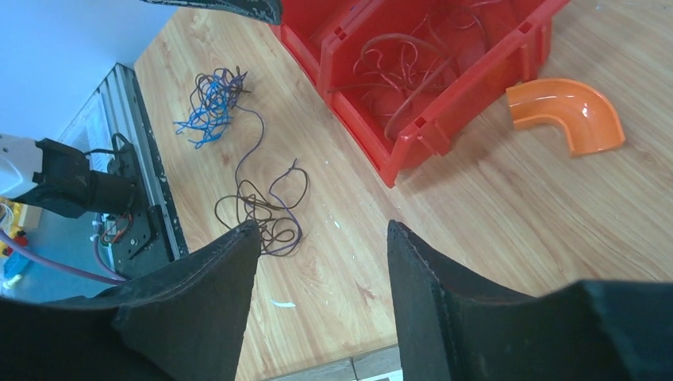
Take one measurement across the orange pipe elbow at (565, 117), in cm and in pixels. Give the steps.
Physical size ≈ 6.0 cm
Edge pixels: (558, 78), (573, 156)
Size in the image = sqrt((573 - 558)^2 + (156 - 78)^2) = 79 px
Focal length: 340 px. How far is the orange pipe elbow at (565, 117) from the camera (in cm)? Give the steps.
Distance from the camera = focal length * physical size / size in the image = 340 * 6.0 / 79 = 25.8 cm
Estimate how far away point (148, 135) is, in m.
0.58
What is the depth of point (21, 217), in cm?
70.1
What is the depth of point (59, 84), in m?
0.67
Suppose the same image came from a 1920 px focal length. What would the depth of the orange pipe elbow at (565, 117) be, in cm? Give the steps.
Distance from the camera = focal length * physical size / size in the image = 1920 * 6.0 / 79 = 145.8 cm
